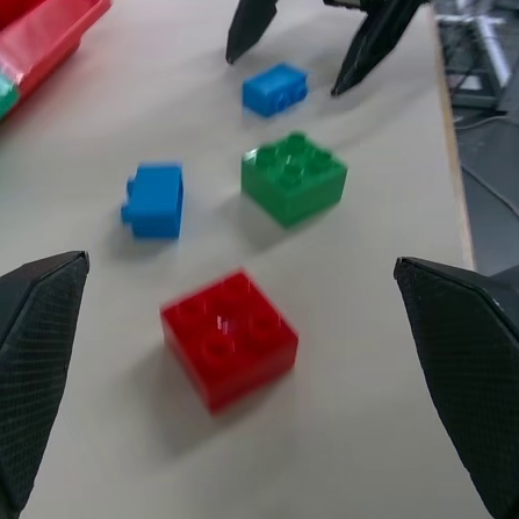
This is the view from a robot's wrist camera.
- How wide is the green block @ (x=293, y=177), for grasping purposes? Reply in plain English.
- The real width of the green block @ (x=293, y=177) is roughly 4.0 centimetres.
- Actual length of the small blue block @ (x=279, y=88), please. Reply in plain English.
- The longest side of the small blue block @ (x=279, y=88) is approximately 4.0 centimetres.
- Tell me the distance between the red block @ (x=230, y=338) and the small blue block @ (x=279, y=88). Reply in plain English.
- A string stretched from the red block @ (x=230, y=338) to the small blue block @ (x=279, y=88) would measure 16.4 centimetres.
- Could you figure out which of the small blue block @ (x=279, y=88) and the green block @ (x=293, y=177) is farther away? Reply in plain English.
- From the camera's viewpoint, the farther of the small blue block @ (x=279, y=88) and the green block @ (x=293, y=177) is the small blue block.
